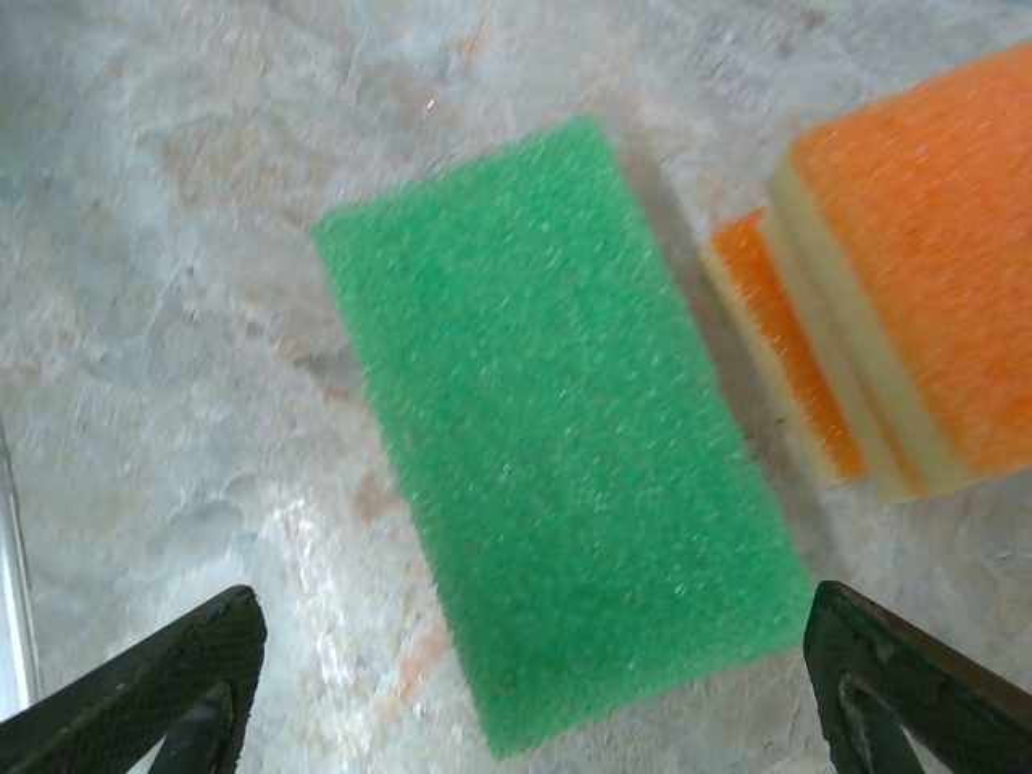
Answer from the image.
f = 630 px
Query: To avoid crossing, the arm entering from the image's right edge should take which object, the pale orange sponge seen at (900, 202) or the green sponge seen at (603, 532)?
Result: the pale orange sponge
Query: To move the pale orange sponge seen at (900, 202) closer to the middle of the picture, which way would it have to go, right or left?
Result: left
